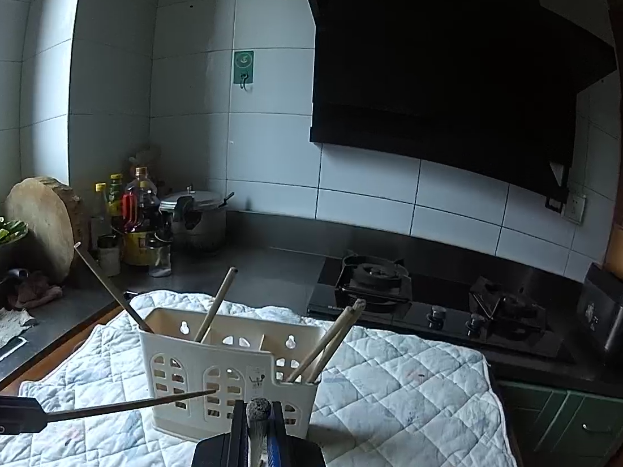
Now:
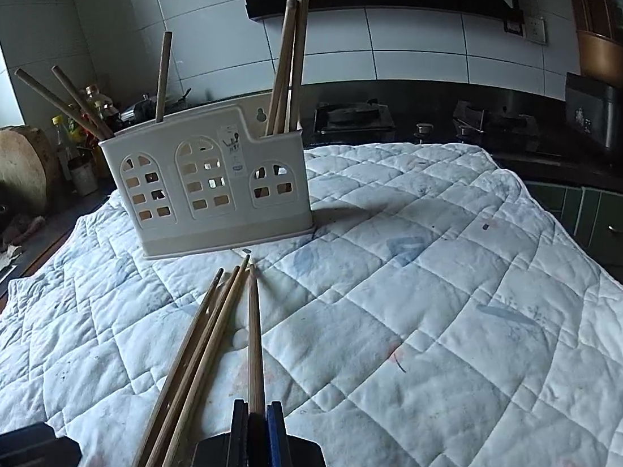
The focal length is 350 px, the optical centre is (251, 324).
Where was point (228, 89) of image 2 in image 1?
[267, 204]
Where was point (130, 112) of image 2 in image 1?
[171, 204]
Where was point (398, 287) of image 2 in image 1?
out of view
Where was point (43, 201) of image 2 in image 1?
[65, 272]
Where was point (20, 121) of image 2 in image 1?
[65, 175]
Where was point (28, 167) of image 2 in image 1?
[60, 235]
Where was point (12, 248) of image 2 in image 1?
[25, 315]
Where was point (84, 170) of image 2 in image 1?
[112, 253]
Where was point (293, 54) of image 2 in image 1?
[337, 343]
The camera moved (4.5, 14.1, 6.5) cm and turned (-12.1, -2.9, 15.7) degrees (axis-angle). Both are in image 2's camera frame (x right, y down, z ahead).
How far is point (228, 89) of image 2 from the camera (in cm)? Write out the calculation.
In image 1: (267, 204)
Lens distortion: too large to triangulate
Depth by eye ≈ 99.7 cm
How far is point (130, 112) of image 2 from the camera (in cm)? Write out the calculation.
In image 1: (171, 204)
Lens distortion: too large to triangulate
Depth by eye ≈ 83.1 cm
